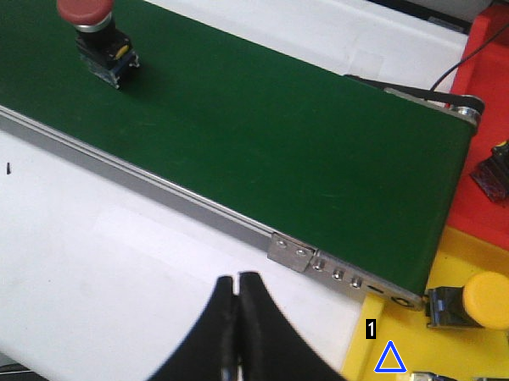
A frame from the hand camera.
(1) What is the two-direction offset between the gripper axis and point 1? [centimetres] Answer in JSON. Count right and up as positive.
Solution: {"right_cm": 12.0, "up_cm": -16.5}
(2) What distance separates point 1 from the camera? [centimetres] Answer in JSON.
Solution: {"answer_cm": 33.0}
